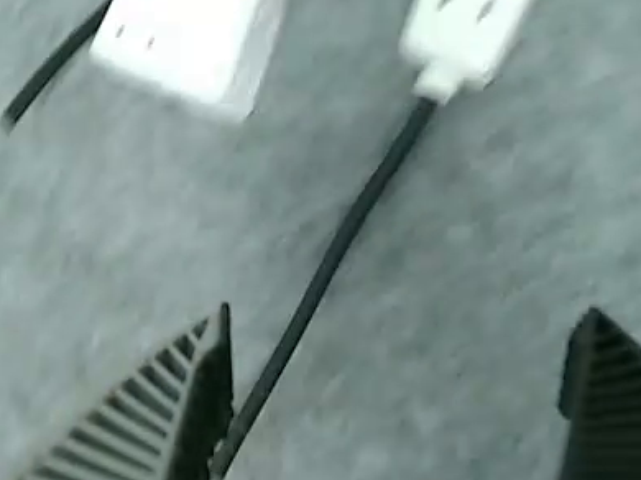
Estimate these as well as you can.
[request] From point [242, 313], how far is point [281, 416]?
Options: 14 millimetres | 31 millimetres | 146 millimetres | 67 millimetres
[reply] 31 millimetres
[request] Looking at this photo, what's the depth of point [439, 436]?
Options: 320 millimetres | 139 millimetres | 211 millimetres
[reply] 211 millimetres
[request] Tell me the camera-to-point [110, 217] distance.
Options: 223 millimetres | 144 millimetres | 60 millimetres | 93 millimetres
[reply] 223 millimetres
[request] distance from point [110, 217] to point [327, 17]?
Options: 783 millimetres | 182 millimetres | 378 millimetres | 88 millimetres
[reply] 88 millimetres
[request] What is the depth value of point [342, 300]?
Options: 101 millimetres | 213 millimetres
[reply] 213 millimetres
